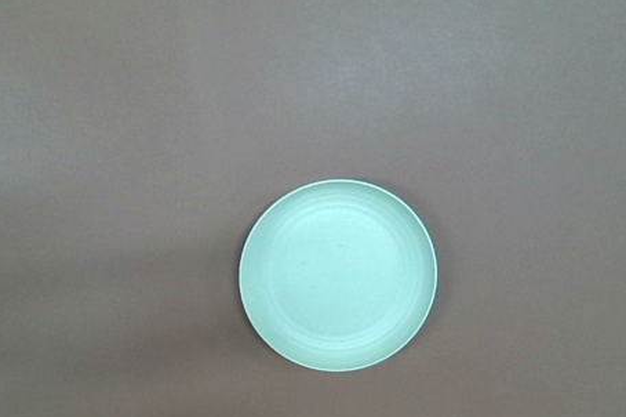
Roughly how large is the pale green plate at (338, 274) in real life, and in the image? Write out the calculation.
Real size: about 22.6 cm
Edges: (240, 275), (436, 275)
Size in the image = 436 - 240 = 196 px
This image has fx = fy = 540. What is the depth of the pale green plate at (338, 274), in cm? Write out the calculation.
Distance from the camera = focal length * real size / size in the image = 540 * 22.6 / 196 = 62.3 cm
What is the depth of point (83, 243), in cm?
62.8
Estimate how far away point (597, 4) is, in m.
0.553
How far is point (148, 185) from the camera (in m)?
0.610
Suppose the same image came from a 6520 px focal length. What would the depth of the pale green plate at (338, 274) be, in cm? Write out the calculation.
Distance from the camera = focal length * real size / size in the image = 6520 * 22.6 / 196 = 751.8 cm
